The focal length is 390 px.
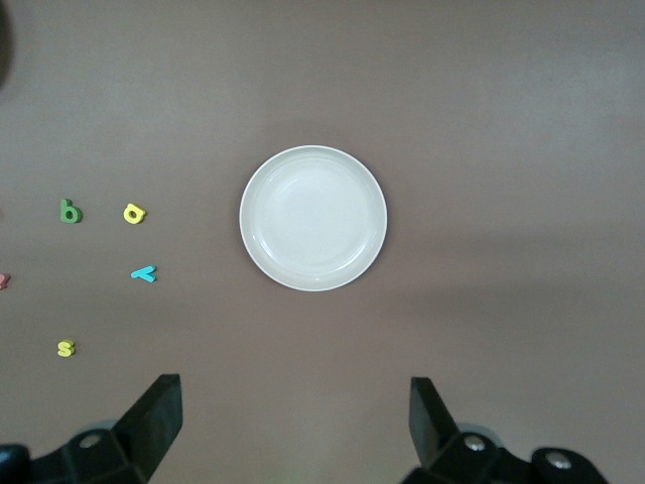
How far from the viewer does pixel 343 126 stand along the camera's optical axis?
20.54 inches

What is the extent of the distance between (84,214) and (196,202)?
16.3 cm

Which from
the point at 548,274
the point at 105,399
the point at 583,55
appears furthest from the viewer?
the point at 105,399

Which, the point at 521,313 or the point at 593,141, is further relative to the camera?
the point at 521,313

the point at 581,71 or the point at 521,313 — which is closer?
the point at 581,71

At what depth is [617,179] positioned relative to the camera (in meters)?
0.531

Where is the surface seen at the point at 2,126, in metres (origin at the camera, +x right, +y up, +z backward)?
(-0.440, 0.160, -0.528)

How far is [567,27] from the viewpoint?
492mm

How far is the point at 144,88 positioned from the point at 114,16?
93mm

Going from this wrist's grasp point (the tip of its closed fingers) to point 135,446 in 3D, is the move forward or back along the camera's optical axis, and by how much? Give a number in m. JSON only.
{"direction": "back", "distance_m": 0.049}

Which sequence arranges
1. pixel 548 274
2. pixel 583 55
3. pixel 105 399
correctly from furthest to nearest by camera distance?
pixel 105 399, pixel 548 274, pixel 583 55

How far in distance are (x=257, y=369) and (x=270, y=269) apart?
0.554 feet

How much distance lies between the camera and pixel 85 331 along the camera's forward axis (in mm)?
591

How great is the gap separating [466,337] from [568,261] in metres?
0.182

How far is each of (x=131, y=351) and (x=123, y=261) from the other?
143 millimetres

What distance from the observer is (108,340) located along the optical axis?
59.3 cm

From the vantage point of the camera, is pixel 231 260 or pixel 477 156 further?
pixel 231 260

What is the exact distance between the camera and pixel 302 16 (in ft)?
1.620

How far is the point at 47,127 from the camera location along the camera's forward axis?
527 millimetres

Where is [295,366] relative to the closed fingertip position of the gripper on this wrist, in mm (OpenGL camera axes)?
(-34, -129, -433)

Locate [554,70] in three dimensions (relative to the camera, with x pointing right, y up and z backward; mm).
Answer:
(299, 226, -503)

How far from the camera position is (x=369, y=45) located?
0.500 metres

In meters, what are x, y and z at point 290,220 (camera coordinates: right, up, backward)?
(-0.048, 0.032, -0.545)

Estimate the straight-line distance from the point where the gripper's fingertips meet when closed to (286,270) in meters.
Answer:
0.393

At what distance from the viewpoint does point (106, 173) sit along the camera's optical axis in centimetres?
53.9

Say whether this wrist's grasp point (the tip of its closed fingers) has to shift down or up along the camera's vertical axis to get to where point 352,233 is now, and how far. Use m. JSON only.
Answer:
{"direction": "up", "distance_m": 0.074}

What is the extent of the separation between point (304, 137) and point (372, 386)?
38.5 centimetres
